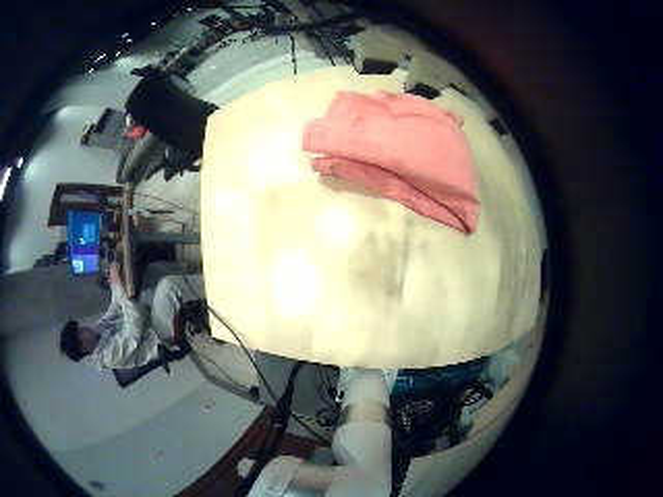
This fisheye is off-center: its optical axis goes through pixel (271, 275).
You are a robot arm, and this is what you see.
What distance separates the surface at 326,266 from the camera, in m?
0.269 m.
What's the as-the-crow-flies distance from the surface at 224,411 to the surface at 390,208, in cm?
190.3 cm.
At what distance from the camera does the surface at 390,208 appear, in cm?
20.5 cm.
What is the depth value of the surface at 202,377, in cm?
161.1 cm.
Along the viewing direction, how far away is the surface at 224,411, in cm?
119.9 cm.
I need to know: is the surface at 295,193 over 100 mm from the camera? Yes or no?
Yes.
